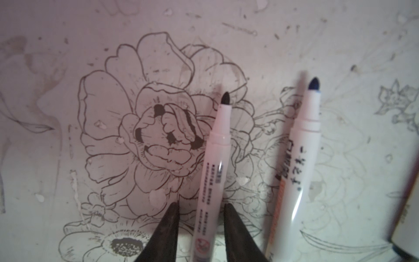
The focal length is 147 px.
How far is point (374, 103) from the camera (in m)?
0.081
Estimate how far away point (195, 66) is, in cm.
8.1
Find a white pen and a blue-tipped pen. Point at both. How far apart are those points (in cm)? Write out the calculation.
White pen: pixel (212, 159), depth ≈ 8.2 cm
Blue-tipped pen: pixel (294, 159), depth ≈ 7.7 cm
Difference across the image ≈ 4.3 cm
Depth difference = 8.2 − 7.7 = 0.5 cm
Distance = √(difference across the image² + depth difference²) = √(4.3² + 0.5²) = 4.3 cm
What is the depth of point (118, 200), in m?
0.096
